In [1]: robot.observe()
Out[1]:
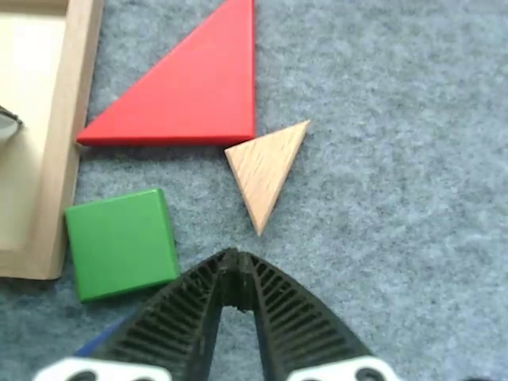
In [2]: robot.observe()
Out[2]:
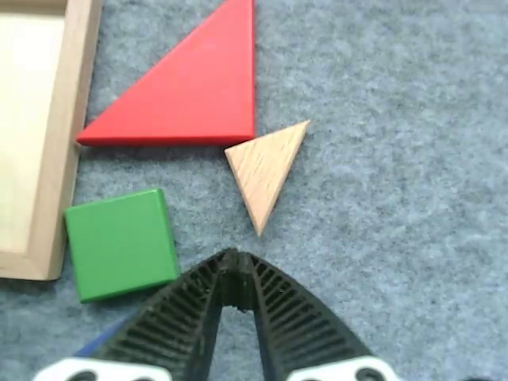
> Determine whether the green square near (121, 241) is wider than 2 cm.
Yes.
